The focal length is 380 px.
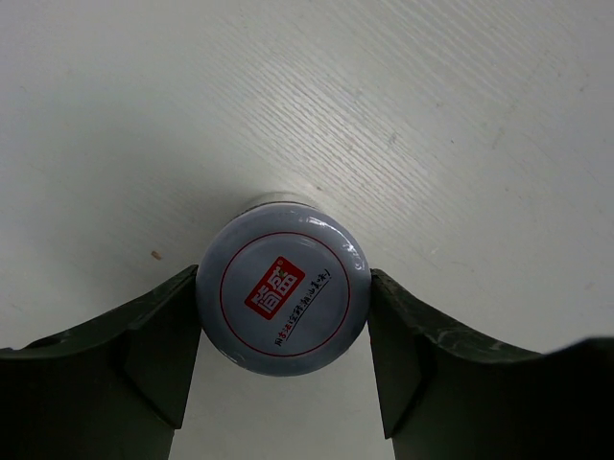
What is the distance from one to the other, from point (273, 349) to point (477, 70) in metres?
0.194

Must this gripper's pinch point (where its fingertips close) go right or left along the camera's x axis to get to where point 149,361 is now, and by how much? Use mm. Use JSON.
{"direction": "left", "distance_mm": 32}

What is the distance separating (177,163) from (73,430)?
162 mm

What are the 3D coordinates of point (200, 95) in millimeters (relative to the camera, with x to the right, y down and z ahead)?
(-54, -75, 203)

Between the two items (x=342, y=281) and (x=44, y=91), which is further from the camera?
(x=44, y=91)

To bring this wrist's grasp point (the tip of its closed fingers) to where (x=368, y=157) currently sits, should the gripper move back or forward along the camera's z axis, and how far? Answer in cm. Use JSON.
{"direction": "forward", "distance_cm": 6.8}

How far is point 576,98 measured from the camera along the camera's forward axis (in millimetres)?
224

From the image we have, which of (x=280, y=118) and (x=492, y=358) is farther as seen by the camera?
(x=280, y=118)

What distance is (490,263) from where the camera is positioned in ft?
0.777

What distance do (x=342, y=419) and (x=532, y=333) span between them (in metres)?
0.138

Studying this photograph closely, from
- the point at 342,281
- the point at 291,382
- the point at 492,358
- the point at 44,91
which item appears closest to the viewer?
the point at 492,358

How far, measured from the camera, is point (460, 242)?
0.232m

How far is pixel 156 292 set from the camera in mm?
113

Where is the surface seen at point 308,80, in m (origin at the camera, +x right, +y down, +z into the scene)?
(0.005, -0.085, 0.207)

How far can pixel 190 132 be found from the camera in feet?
0.676

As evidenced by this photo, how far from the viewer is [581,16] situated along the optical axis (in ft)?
0.706

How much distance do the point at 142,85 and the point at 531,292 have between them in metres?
0.266

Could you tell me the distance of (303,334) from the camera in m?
0.128

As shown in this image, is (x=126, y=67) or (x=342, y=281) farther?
(x=126, y=67)

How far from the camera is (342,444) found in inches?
9.79

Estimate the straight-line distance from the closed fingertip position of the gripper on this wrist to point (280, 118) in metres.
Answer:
0.101

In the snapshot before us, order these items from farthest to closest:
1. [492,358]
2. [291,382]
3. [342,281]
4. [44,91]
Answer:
[291,382] > [44,91] > [342,281] > [492,358]

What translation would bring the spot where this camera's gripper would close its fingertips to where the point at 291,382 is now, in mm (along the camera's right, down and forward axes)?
(0, 78, 88)

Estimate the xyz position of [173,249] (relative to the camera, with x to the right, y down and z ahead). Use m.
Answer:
(-0.073, 0.009, 0.216)

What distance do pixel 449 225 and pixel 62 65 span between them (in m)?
0.233

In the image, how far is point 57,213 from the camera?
20.7 centimetres

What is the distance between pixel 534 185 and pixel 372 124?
0.361 feet
